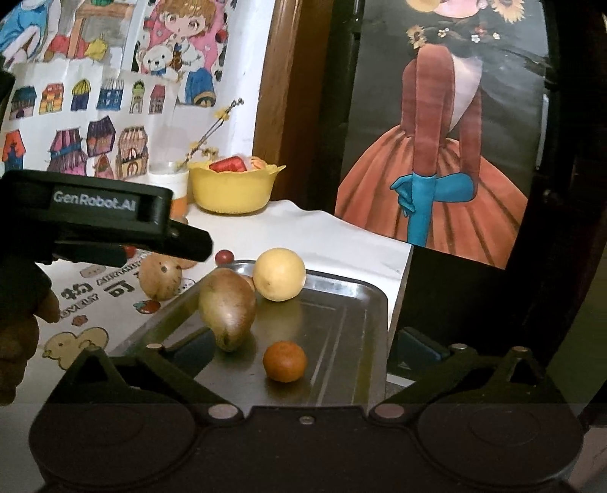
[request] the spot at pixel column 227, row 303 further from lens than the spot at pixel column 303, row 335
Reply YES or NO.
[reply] NO
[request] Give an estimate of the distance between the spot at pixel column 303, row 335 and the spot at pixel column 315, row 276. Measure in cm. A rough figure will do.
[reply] 10 cm
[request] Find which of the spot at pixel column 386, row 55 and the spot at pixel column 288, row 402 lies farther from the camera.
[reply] The spot at pixel column 386, row 55
